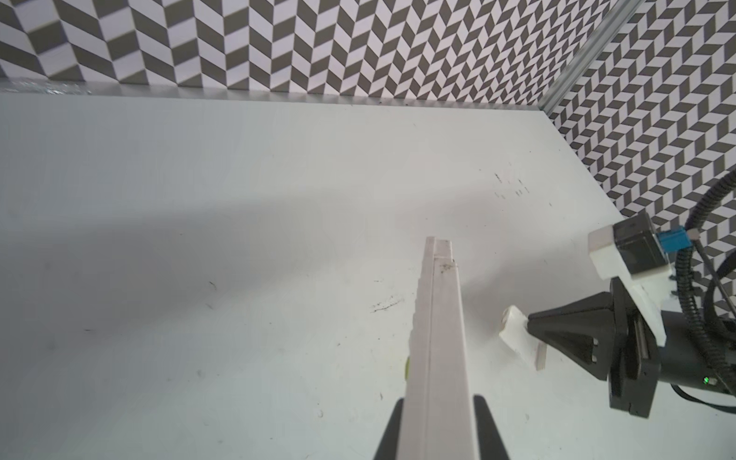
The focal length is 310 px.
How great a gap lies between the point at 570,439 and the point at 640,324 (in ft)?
0.59

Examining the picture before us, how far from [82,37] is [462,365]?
0.46m

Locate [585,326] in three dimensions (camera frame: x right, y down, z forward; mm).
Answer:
(183, 76, 235)

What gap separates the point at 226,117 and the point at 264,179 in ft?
0.30

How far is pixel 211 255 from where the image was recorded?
31.4 centimetres

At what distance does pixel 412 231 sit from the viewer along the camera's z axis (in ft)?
1.31

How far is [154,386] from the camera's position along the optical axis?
0.25 metres

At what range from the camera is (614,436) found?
32.3 centimetres

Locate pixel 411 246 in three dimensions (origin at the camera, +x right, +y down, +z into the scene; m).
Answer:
(0.058, 0.021, 0.386)

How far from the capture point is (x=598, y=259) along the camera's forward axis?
206 millimetres

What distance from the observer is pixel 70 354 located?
0.25 metres

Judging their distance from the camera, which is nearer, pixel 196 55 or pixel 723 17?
pixel 196 55

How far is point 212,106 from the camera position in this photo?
0.41 metres

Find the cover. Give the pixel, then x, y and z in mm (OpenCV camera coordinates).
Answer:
[519, 334], at (149, 96, 283)

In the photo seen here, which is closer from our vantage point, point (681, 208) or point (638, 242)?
point (638, 242)

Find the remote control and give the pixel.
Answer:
(435, 318)

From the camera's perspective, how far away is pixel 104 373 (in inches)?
9.90

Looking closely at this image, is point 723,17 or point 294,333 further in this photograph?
point 723,17

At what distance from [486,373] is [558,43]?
63.2cm
